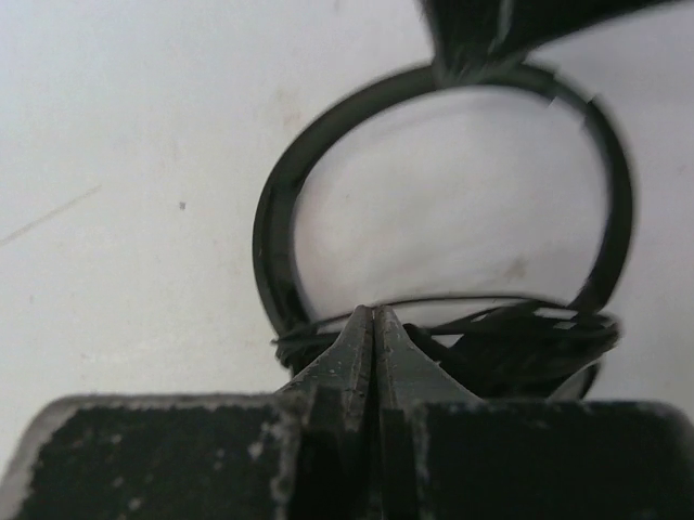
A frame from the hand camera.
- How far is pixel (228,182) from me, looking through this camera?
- Around 230 millimetres
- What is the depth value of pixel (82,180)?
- Around 221 millimetres
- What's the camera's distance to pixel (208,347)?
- Around 225 millimetres
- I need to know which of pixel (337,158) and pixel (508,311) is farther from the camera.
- Pixel (337,158)
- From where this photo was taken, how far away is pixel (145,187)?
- Around 224 millimetres
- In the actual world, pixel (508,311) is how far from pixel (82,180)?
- Around 195 millimetres
